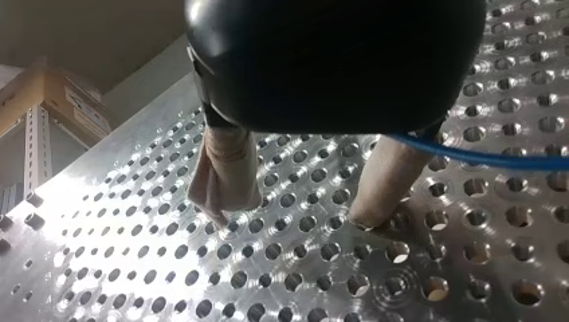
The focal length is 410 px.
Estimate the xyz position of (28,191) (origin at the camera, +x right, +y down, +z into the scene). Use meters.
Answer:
(-0.574, 0.039, 0.903)

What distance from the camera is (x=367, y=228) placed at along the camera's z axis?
6.70 inches

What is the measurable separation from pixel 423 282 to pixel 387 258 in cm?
1.7

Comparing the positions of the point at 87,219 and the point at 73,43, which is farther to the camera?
the point at 73,43

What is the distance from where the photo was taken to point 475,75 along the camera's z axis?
0.643 ft

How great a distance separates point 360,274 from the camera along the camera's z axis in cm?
15.9

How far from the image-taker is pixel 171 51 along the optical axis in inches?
87.58

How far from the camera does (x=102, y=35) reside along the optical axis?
6.946 feet

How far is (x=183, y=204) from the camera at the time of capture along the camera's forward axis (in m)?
0.24

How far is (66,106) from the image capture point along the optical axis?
1414 mm

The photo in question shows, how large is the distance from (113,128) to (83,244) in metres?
1.57

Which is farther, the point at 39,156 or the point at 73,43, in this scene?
the point at 73,43

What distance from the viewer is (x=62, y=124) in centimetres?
134.2

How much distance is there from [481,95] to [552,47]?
39mm

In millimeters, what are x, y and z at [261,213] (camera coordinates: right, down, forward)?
(-14, 20, 204)

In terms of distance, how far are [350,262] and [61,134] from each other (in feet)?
4.41

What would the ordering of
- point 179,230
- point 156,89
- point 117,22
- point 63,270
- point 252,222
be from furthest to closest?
1. point 117,22
2. point 156,89
3. point 63,270
4. point 179,230
5. point 252,222

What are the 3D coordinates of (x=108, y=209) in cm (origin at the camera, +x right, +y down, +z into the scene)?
(-11.9, 2.4, 27.0)

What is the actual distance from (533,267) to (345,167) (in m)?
0.09

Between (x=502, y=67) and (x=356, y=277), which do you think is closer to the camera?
(x=356, y=277)

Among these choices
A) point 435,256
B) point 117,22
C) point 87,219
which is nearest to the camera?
point 435,256

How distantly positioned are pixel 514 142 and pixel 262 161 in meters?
0.12

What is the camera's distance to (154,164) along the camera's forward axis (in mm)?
280
